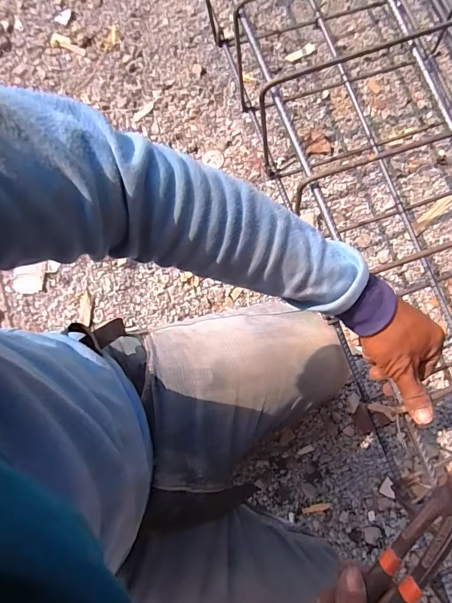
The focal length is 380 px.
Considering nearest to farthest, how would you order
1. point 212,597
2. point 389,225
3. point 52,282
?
point 212,597 < point 389,225 < point 52,282

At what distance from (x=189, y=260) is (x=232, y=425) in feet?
0.936

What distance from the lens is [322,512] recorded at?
2.258ft

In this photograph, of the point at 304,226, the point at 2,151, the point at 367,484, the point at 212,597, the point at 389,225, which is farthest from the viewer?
the point at 389,225

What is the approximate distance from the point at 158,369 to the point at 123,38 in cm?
83.3

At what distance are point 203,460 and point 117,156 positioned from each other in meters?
0.374

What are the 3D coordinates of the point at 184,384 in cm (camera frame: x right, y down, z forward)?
(-4.3, 10.4, 48.8)

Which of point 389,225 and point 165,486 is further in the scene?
point 389,225

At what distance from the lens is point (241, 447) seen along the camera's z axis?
0.509m

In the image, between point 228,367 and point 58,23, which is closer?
point 228,367

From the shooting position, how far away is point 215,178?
0.272 meters

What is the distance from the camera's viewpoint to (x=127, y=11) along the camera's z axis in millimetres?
978

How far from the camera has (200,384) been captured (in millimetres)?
489

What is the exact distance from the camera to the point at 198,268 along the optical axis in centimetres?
30.3

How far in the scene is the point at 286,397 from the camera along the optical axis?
52.9 cm

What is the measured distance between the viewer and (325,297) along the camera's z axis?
1.026 feet

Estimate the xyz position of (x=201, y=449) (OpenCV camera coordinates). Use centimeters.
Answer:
(-2.3, 18.4, 48.4)

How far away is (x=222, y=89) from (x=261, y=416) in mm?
756

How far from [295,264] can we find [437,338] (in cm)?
16.0

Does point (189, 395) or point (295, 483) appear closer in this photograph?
point (189, 395)

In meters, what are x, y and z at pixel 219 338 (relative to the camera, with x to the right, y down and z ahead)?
(-0.001, 0.052, 0.534)

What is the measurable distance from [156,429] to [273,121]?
70.6cm

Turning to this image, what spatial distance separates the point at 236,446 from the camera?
0.504m
